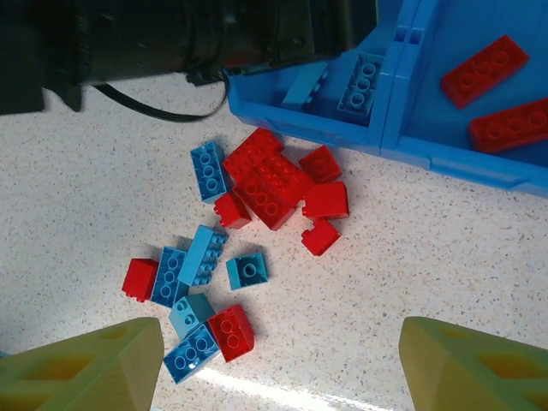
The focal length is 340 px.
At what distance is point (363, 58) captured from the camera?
338mm

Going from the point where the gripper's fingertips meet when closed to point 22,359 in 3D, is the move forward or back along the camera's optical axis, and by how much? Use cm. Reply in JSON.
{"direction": "back", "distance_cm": 2.6}

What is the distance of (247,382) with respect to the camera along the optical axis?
34.8 centimetres

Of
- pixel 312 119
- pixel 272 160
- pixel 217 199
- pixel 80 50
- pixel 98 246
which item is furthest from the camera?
pixel 98 246

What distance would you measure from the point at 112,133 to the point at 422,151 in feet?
1.284

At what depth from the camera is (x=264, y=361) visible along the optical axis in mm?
346

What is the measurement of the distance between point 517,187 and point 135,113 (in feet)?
1.435

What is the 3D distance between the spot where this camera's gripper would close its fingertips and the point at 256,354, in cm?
28.4

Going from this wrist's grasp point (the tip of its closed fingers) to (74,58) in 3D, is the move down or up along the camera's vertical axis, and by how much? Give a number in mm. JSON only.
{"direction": "up", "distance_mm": 97}

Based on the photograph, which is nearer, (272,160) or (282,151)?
(272,160)

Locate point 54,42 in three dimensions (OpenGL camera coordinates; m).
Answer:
(-0.090, 0.068, -0.135)

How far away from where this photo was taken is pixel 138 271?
37.2cm

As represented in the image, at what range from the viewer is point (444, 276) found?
307 mm

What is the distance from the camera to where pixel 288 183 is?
0.321 meters

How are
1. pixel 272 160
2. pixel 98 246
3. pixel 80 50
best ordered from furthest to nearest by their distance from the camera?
pixel 98 246
pixel 272 160
pixel 80 50

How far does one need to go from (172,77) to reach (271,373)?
37.9 centimetres

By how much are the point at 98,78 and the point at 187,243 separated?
0.269 meters

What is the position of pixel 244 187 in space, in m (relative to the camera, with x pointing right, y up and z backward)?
(-0.033, 0.023, -0.360)

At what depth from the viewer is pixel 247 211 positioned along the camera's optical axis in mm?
377

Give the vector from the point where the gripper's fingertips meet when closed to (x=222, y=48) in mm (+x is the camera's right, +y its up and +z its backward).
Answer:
(-28, 117, -77)

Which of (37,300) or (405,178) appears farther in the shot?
(37,300)

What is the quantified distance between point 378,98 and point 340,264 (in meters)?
0.163

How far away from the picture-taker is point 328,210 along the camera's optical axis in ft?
1.043

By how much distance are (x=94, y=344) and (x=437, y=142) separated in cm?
33.0

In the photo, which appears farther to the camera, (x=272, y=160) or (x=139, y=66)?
(x=272, y=160)

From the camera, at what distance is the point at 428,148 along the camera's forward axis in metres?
0.275

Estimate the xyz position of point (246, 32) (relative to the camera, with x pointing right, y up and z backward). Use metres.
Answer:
(-0.015, 0.094, -0.176)
